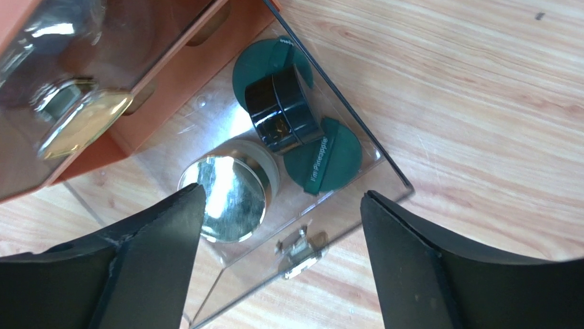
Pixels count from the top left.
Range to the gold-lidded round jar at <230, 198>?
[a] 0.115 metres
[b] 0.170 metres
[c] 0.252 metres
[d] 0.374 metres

[b] 0.170 metres

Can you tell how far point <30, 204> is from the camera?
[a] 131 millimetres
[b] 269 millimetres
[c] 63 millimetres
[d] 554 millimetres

[b] 269 millimetres

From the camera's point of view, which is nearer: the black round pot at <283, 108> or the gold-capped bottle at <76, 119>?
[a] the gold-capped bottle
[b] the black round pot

[a] the gold-capped bottle

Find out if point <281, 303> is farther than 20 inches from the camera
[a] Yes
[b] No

[b] No

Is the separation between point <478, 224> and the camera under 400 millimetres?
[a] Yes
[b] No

[a] Yes

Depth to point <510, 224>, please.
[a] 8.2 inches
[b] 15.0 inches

[a] 8.2 inches

